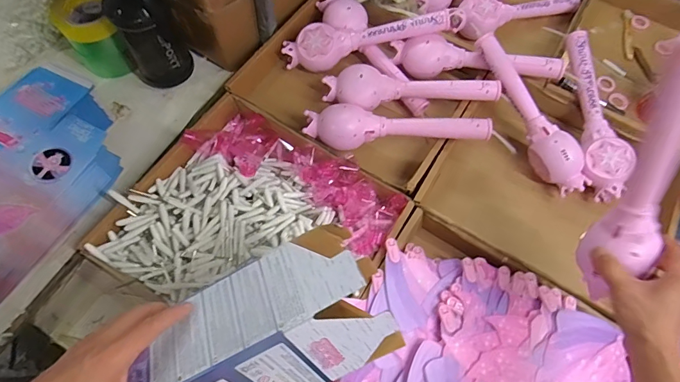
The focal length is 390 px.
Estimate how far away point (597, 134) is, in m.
0.647
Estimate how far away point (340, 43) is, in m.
0.697
